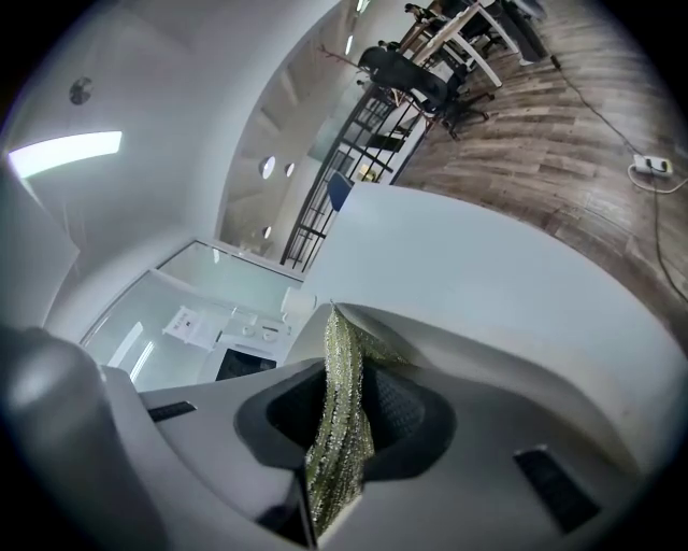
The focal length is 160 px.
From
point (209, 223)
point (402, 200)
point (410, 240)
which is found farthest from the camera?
point (209, 223)

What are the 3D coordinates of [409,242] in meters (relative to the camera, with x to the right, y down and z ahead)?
(0.077, -0.042, 0.197)

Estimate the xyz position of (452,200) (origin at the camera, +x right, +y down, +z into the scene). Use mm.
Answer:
(116, -84, 155)

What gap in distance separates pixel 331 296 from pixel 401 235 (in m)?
0.23

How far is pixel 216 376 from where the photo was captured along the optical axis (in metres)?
0.33

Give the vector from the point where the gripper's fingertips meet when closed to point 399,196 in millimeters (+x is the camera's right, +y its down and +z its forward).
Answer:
(96, -192, 156)

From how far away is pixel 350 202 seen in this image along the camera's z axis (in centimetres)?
56.2

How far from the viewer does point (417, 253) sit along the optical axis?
17.7cm

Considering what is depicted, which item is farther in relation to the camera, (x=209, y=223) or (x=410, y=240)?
(x=209, y=223)

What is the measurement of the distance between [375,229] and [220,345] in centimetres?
54.8

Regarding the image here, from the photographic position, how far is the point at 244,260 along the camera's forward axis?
7.159 feet

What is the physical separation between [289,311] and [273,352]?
17.2 centimetres

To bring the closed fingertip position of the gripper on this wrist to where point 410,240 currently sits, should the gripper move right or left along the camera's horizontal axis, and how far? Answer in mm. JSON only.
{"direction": "right", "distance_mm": 85}

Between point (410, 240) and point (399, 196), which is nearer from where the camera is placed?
point (410, 240)

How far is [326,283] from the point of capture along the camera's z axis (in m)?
0.46

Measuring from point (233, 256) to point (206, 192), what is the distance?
1046mm

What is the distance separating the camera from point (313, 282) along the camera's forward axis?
627mm

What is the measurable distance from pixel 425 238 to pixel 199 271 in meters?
2.33

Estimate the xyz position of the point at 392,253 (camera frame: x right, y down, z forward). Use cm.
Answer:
(6.2, -3.1, 22.2)

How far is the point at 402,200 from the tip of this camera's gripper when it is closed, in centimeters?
24.5

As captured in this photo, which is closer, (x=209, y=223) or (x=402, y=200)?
(x=402, y=200)

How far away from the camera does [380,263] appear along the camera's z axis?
242 mm

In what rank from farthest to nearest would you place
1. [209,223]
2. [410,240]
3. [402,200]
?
[209,223], [402,200], [410,240]

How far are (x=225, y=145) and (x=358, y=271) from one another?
2.72 metres

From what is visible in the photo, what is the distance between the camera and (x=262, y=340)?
496 millimetres

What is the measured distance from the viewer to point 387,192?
0.31 metres
